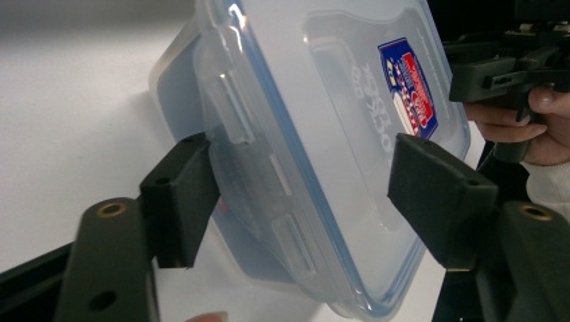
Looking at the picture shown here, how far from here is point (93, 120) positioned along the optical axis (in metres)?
0.116

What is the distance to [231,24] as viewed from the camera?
0.229 feet

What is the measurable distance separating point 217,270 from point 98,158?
0.068m

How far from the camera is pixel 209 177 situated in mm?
90

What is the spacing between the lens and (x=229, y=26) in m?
0.070

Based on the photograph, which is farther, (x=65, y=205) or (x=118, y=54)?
(x=118, y=54)

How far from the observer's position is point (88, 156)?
0.111 m

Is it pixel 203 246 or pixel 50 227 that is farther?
pixel 203 246

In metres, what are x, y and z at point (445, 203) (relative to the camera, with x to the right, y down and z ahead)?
(0.043, 0.011, 0.079)

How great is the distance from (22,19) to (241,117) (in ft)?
0.344

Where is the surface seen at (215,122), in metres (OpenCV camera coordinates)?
(-0.020, -0.011, 0.084)

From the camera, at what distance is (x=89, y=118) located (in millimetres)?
115

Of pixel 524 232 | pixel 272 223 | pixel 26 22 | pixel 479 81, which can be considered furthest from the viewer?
pixel 479 81

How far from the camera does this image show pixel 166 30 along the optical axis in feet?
0.500

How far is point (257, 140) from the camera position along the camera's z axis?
77 mm

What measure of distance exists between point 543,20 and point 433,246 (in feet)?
0.828

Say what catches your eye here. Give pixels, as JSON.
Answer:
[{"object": "clear container lid", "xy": [350, 101]}]

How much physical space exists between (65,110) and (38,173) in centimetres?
2.6
